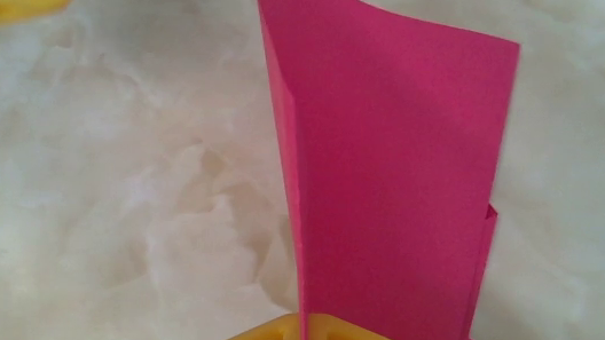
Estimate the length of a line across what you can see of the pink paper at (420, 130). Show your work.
Actual size ≈ 6.7 cm
Opposite edges: (281, 148), (504, 120)
Size in the image = √((504 - 281)² + (148 - 120)²) = 225 px
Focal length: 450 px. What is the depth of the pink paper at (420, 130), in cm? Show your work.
Depth = focal length × actual size / size in the image = 450 × 6.7 / 225 = 13.4 cm
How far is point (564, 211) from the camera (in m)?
0.118
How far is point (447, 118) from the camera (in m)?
0.134
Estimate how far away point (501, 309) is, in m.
0.109
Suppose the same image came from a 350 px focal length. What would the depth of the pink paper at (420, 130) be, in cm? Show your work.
Depth = focal length × actual size / size in the image = 350 × 6.7 / 225 = 10.4 cm
